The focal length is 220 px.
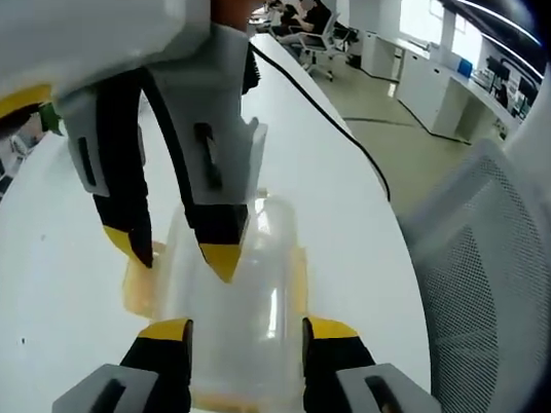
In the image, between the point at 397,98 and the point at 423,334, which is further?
the point at 397,98

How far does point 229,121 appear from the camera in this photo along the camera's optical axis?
2.64 inches

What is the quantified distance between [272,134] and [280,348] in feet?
1.08

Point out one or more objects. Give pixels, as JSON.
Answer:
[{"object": "white mesh chair", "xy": [489, 266]}, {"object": "clear plastic container", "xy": [248, 297]}, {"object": "black cable", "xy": [331, 119]}, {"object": "white table", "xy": [38, 276]}]

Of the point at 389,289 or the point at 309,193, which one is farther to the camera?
the point at 309,193

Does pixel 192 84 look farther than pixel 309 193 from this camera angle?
No

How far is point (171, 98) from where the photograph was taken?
0.06 metres

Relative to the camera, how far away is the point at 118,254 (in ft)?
0.75

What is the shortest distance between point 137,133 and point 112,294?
0.22 m

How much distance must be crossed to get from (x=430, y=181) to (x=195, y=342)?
1.91 m

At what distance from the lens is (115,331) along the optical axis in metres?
0.17

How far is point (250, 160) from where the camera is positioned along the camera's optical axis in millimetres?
78

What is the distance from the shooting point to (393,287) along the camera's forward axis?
0.691 ft

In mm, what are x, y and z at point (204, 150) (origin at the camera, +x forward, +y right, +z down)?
(74, -25, -20)

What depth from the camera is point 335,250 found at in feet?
0.79

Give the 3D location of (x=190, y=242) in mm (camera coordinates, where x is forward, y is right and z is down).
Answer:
(244, -101, 43)

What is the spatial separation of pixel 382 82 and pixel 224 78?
12.356ft

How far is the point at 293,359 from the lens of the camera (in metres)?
0.17
